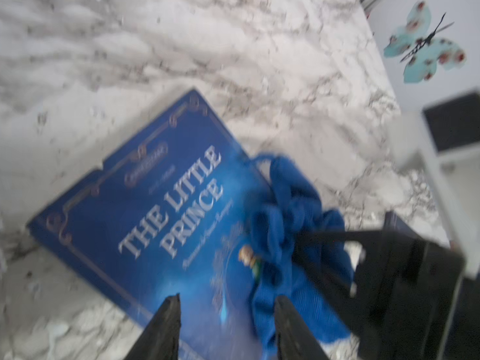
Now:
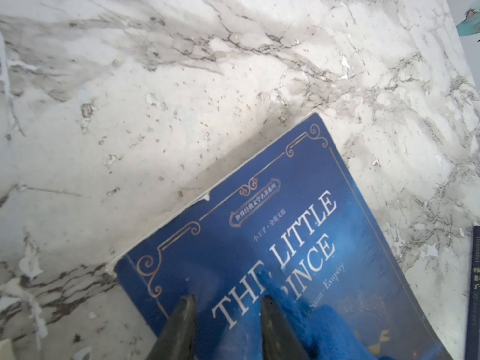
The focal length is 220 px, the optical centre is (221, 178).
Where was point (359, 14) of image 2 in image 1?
[281, 43]
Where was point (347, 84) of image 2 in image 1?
[266, 98]
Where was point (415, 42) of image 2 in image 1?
[336, 64]
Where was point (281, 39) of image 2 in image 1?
[206, 64]
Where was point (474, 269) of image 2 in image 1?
hidden
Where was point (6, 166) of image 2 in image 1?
out of view
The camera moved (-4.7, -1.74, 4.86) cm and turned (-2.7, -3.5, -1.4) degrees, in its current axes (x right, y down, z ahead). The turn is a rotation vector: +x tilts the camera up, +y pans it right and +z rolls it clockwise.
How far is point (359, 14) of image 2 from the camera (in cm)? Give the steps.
Same point in image 1: (281, 43)
Lens distortion: small, but non-square pixels can throw off triangulation
Depth ≈ 24.7 cm
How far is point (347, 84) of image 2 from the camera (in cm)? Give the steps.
Same point in image 1: (266, 98)
Lens distortion: small, but non-square pixels can throw off triangulation
Depth ≈ 21.1 cm
